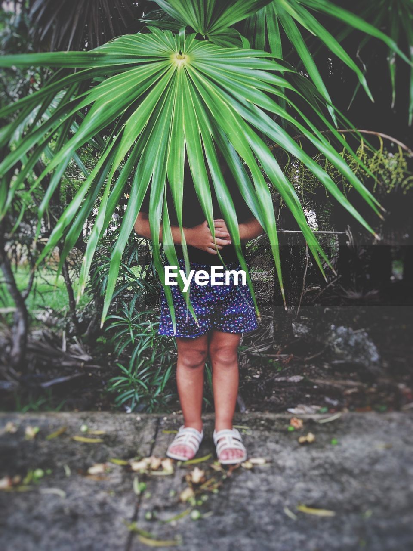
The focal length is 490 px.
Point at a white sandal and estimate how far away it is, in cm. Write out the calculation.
Location: (186, 440)
Endpoints: (171, 457), (202, 428)
Span in pixels = sqrt((202 - 171)^2 + (457 - 428)^2) = 42 px
Real span: about 12.4 cm
Depth = focal length * real span / span in pixels = 490 * 12.4 / 42 = 144.7 cm
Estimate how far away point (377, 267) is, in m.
1.458
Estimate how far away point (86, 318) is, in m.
1.501
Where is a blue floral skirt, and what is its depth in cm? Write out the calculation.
Location: (210, 307)
Endpoints: (161, 312), (253, 301)
Span in pixels = sqrt((253 - 161)^2 + (312 - 301)^2) = 93 px
Real span: about 26.2 cm
Depth = focal length * real span / span in pixels = 490 * 26.2 / 93 = 138.0 cm
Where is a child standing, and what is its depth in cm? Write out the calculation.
Location: (212, 320)
Endpoints: (188, 165), (220, 461)
Span in pixels = sqrt((220 - 188)^2 + (461 - 165)^2) = 298 px
Real span: about 85.1 cm
Depth = focal length * real span / span in pixels = 490 * 85.1 / 298 = 139.9 cm
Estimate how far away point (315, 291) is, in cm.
158.5
